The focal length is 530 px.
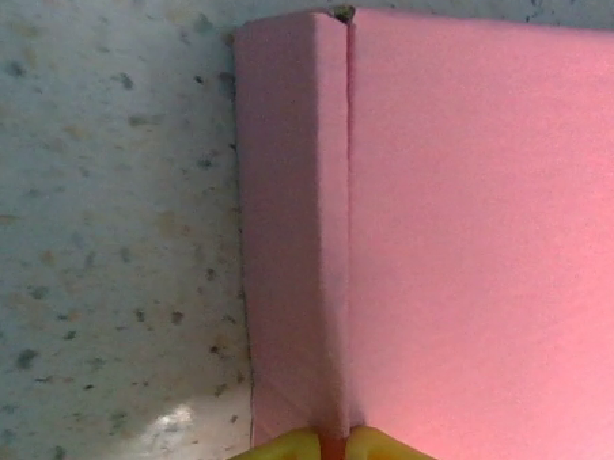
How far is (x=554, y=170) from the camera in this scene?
0.326 feet

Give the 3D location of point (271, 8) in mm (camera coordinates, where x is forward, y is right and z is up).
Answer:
(93, -6, 38)

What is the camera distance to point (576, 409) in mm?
130

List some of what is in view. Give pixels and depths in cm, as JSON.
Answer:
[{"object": "pink panel", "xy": [527, 242], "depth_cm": 10.1}]

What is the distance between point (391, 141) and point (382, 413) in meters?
0.05

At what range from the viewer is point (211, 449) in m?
0.10

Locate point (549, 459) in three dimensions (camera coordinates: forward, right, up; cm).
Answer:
(12.9, 6.2, -5.9)

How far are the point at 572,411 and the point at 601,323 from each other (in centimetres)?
2.4

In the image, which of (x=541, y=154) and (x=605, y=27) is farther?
(x=605, y=27)

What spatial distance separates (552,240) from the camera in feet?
0.34

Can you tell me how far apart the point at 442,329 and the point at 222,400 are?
0.148 feet

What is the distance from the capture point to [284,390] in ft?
0.31

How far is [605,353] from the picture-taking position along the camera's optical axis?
0.427 feet

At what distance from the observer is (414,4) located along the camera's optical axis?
0.369 feet

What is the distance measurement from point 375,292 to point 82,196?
4.7cm

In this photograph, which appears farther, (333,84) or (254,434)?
(254,434)

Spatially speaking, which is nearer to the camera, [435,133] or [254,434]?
[435,133]

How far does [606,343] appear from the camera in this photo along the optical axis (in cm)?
12.9
